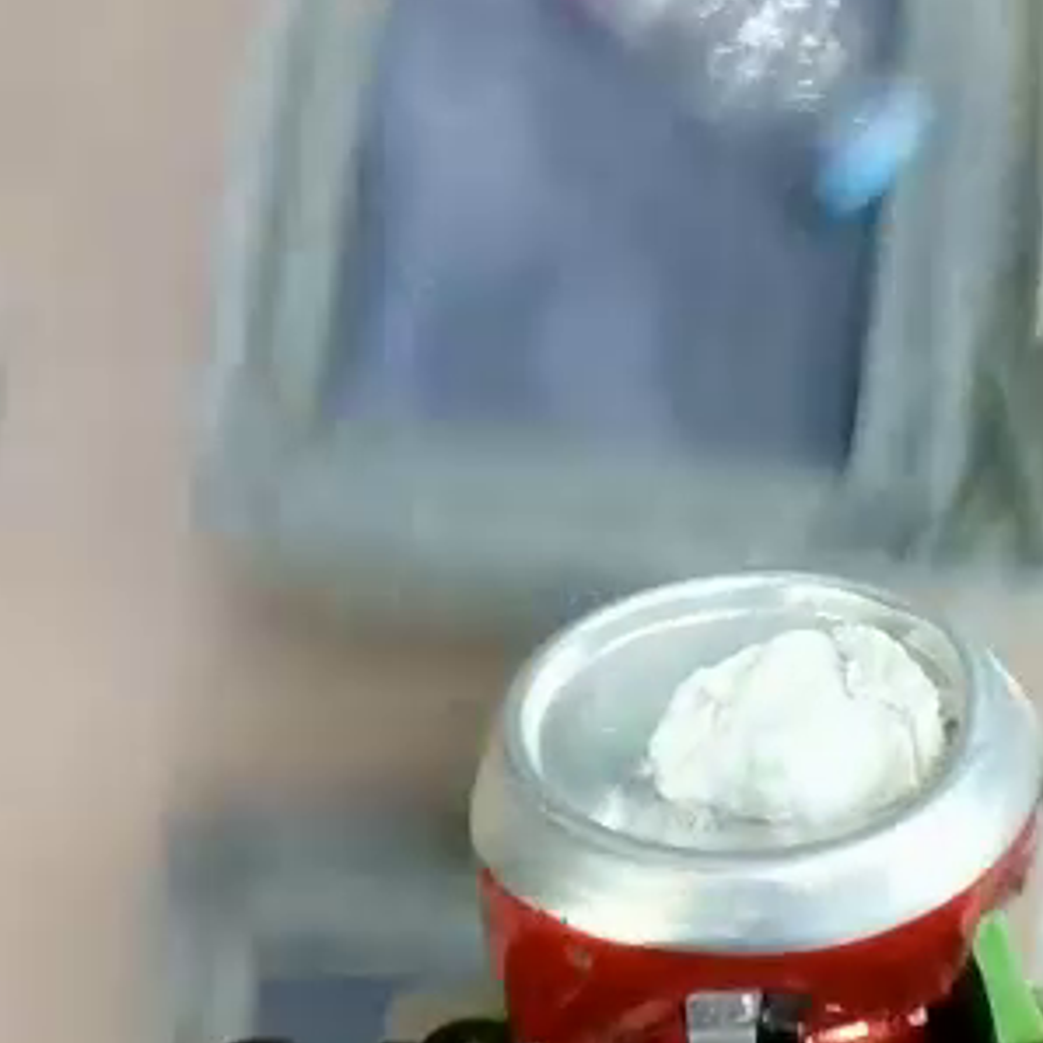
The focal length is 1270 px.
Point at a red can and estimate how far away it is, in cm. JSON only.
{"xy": [764, 901], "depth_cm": 10.7}
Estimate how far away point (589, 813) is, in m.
0.118
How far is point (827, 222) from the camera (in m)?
0.371
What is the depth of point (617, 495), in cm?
34.9
